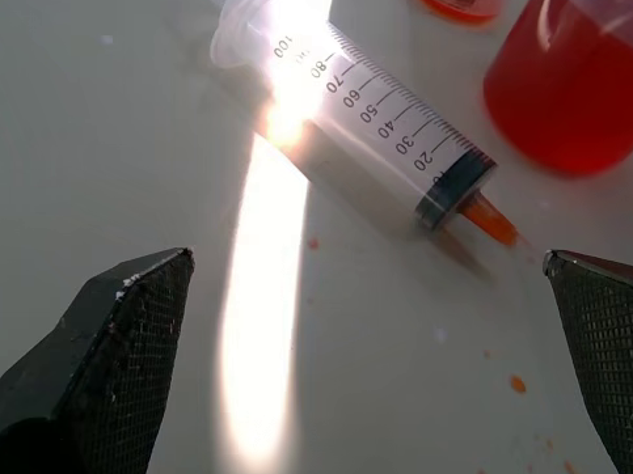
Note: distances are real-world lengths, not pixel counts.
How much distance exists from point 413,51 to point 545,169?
97 mm

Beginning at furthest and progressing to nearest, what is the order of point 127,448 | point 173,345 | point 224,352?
point 224,352
point 173,345
point 127,448

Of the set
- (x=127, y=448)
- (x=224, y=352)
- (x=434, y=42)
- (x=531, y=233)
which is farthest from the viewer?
(x=434, y=42)

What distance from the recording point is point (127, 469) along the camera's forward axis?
71mm

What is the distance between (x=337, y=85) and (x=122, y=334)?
0.166 m

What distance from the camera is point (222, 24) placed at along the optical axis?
0.755ft

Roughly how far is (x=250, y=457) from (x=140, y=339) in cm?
8.8

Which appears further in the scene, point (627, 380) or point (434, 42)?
point (434, 42)

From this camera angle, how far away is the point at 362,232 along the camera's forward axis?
8.21 inches

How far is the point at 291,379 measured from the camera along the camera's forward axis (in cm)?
16.6

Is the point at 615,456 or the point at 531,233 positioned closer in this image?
the point at 615,456

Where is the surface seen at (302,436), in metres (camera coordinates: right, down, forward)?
(-0.004, 0.059, 0.156)

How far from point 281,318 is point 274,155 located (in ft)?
0.252

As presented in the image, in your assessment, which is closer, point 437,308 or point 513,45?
point 437,308

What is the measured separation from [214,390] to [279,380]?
2.0 cm

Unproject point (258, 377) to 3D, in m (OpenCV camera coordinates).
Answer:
(-0.018, 0.044, 0.164)

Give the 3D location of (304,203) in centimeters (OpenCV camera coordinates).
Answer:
(-0.5, -1.3, 21.0)

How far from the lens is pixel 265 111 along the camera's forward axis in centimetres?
23.5

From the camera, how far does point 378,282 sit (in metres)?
0.197

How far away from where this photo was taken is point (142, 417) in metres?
0.075

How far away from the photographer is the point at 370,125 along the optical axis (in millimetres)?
209

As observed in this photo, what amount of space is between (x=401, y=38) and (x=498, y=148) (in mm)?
87

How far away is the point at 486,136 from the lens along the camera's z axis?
0.854ft
